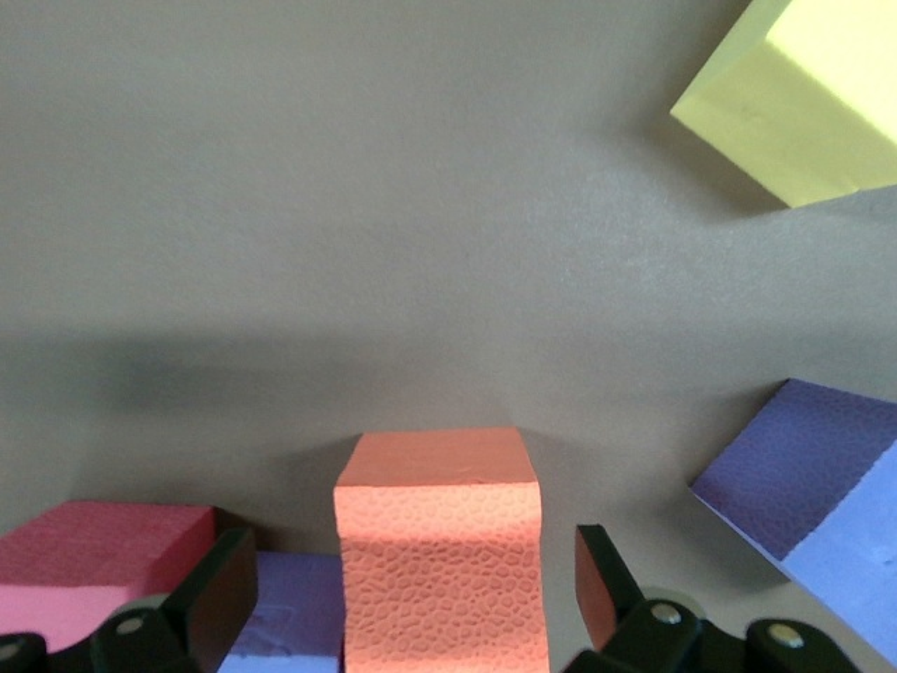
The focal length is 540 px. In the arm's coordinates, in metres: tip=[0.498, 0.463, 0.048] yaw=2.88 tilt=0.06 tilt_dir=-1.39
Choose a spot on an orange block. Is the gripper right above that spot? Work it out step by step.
Orange block: pixel (437, 554)
Where the gripper would land: (416, 536)
Error right in the picture ≈ 0.006 m
Error up in the picture ≈ 0.001 m
Picture right, in the arm's axes = (cos(yaw), sin(yaw)) = (cos(2.88), sin(2.88)) = (-0.966, 0.259)
Picture up, in the arm's axes = (-sin(yaw), cos(yaw)) = (-0.259, -0.966)
Move = error right · picture right + error up · picture up = 0.006 · (-0.966, 0.259) + 0.001 · (-0.259, -0.966) = (-0.006, 0.001) m
Target = tip + move = (0.498, 0.463) + (-0.006, 0.001) = (0.492, 0.464) m
Length of the move = √((-0.006)² + 0.001²) = 0.006 m
Lined up (within 0.02 m)? 0.006 < 0.02, so yes
